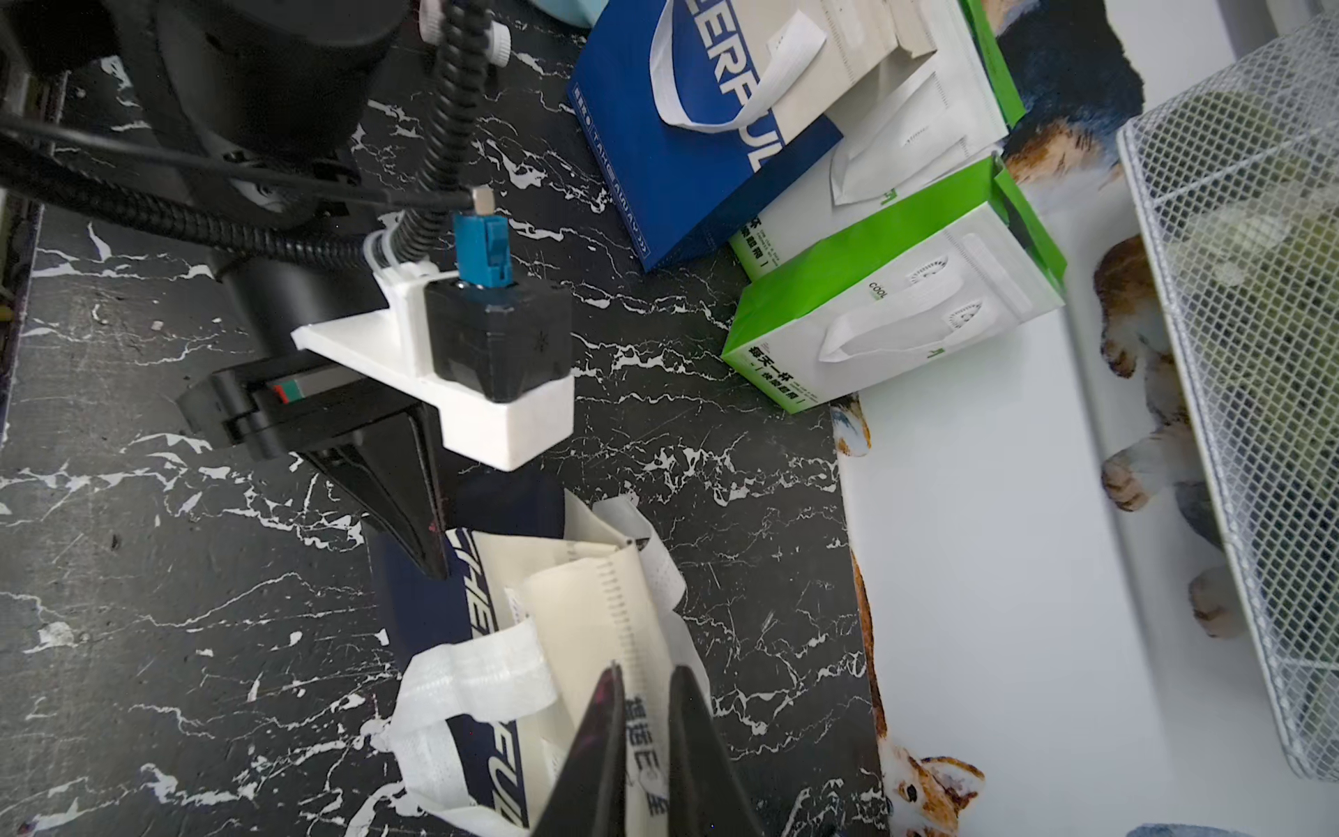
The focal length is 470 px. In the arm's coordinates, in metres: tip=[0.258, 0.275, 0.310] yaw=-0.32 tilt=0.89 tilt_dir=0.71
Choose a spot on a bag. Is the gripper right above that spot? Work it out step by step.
Bag: pixel (946, 268)
Where the gripper would land: (637, 684)
Offset right in the image ≈ 0.290 m
Offset up in the image ≈ 0.221 m
Image right, in the arm's axes = (cos(yaw), sin(yaw)) = (cos(-0.32), sin(-0.32)) = (0.949, -0.315)
Image up, in the arm's axes = (-sin(yaw), cos(yaw)) = (0.315, 0.949)
Move = offset right · image right + offset up · image up = 0.290 · (0.949, -0.315) + 0.221 · (0.315, 0.949) = (0.345, 0.118) m
Goal = tip + move = (0.258, 0.275) + (0.345, 0.118) = (0.603, 0.393) m
Distance to move = √(0.345² + 0.118²) = 0.365 m
Lined up (within 0.02 m)? 0.365 ≥ 0.02, so no
